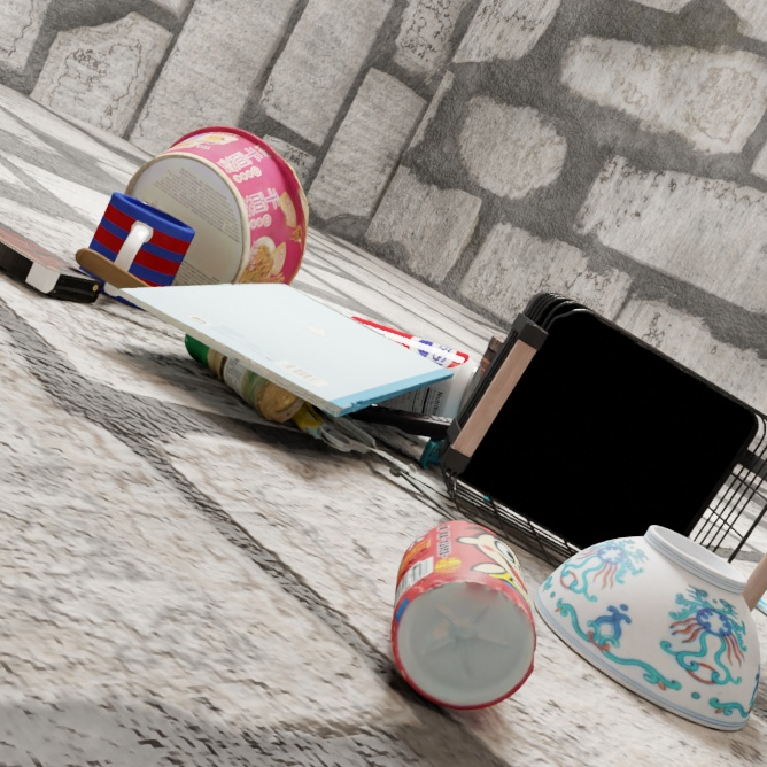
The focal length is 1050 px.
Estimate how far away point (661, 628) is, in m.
0.60
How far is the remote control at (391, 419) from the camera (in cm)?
85.2
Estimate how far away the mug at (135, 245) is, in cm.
87.8
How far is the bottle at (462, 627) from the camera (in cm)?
49.1
